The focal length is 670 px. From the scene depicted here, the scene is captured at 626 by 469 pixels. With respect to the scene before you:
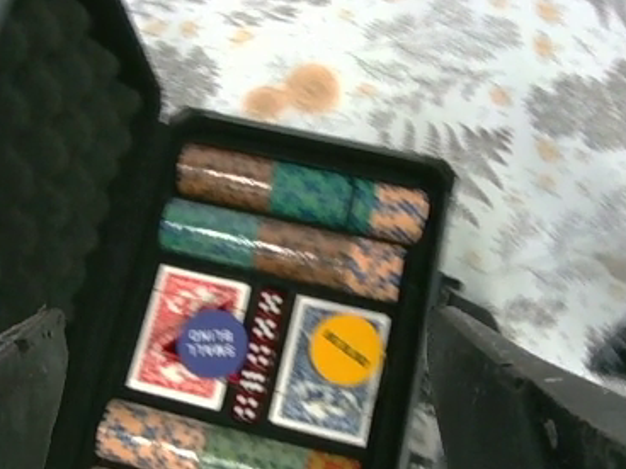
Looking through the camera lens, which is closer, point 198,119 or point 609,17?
point 198,119

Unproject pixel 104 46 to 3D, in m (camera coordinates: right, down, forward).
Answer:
(-0.129, -0.116, 0.401)

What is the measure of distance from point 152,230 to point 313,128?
0.527 ft

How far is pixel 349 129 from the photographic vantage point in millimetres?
546

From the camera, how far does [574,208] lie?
21.04 inches

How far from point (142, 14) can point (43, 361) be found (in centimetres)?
50.4

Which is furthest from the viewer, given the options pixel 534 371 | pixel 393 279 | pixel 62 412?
pixel 393 279

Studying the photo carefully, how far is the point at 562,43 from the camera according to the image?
0.58m

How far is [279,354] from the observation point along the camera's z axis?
465 mm

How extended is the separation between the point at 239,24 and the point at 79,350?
310 millimetres

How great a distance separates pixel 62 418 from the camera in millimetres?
411

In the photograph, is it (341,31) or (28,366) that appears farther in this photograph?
(341,31)

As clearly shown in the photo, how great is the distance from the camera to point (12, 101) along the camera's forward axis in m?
0.31

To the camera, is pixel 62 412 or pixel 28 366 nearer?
pixel 28 366

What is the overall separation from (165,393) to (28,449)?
344 millimetres

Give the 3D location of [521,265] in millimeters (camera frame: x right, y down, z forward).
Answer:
(156, 24, 518)

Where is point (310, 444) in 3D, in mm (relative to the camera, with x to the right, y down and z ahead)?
(-3, 141, 447)

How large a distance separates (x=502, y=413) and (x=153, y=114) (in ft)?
1.35

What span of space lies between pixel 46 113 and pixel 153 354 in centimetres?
18.8

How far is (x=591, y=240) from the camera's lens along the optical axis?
527 millimetres

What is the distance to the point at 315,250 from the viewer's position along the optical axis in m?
0.47

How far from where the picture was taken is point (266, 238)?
0.47 m

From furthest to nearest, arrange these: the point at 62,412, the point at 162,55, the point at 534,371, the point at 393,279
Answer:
the point at 162,55 > the point at 393,279 > the point at 62,412 > the point at 534,371
